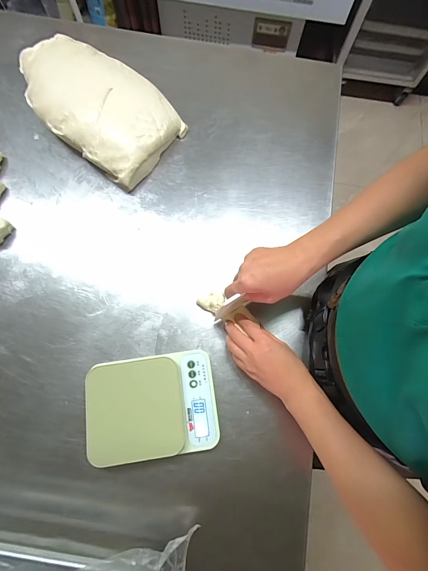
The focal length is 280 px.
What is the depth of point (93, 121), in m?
0.538
